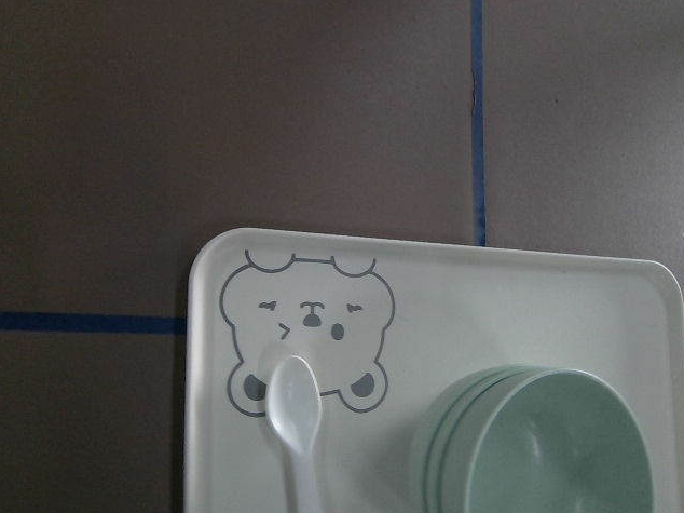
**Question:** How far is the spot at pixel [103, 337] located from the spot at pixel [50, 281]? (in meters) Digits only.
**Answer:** 0.041

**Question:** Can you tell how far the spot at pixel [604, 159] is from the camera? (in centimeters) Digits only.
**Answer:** 40.6

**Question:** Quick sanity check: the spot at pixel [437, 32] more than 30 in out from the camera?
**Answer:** no

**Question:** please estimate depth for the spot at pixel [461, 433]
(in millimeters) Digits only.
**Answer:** 255

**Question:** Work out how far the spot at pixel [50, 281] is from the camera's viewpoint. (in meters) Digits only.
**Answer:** 0.270

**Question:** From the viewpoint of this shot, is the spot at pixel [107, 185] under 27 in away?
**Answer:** yes

